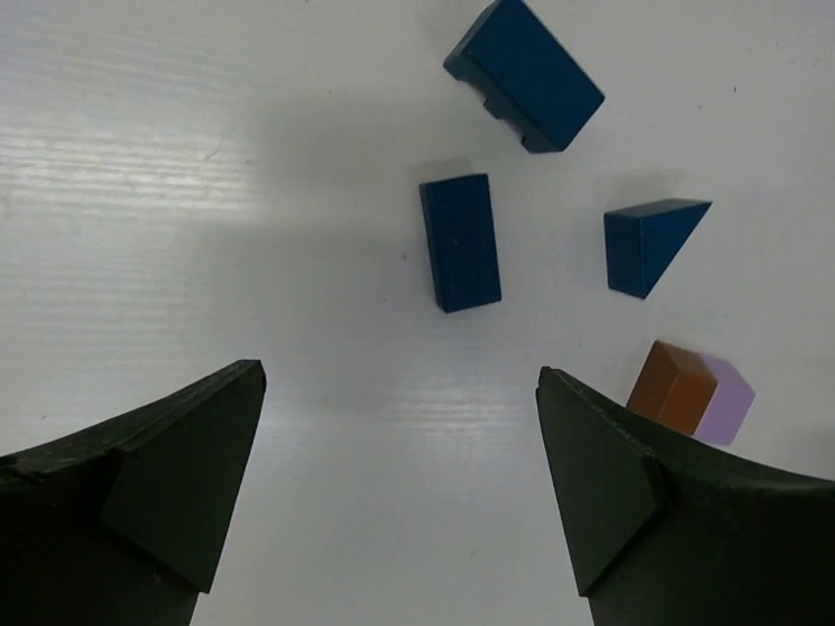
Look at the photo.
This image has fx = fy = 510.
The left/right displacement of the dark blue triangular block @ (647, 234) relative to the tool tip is 4.4 in right.
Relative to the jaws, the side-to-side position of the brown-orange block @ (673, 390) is 5.6 in right.
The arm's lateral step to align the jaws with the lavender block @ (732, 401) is 7.1 in right.
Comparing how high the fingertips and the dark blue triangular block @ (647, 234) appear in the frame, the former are lower.
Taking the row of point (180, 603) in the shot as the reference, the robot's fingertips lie above it.
